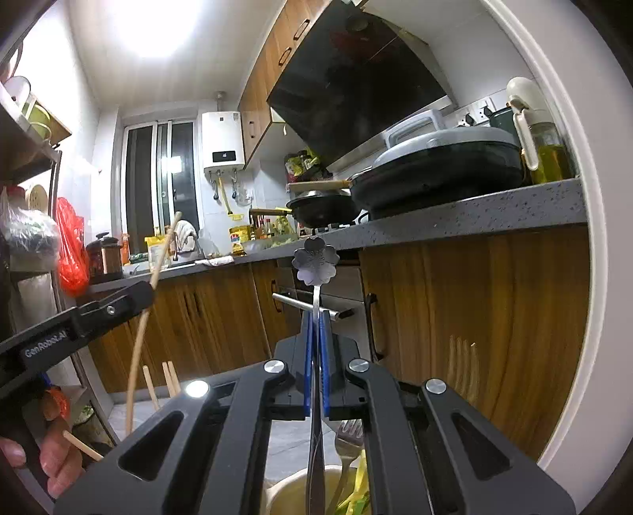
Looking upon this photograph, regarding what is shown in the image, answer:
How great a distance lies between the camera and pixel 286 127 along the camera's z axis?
1356 millimetres

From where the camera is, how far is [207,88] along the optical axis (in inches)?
66.16

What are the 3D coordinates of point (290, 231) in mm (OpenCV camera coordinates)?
(-178, -216, 1879)

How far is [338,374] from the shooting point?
81mm

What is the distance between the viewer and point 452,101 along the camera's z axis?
64.4cm

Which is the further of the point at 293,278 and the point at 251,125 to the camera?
the point at 251,125

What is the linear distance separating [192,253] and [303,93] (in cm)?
134.7

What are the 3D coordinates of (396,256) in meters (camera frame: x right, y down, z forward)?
(0.147, -0.006, 0.413)

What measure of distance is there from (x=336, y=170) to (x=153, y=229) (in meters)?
1.586

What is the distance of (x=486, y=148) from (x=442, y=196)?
10.8 centimetres

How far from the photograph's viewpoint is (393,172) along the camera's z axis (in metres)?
0.320

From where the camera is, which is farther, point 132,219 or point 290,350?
point 132,219

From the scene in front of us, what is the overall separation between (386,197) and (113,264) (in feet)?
5.371

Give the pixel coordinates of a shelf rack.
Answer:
(55, 174)

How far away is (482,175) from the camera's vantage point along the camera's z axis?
0.265 meters

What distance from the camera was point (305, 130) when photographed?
4.224 ft

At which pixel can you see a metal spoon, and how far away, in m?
(315, 264), 0.141 m

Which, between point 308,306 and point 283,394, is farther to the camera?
point 308,306

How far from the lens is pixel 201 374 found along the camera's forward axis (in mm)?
1301
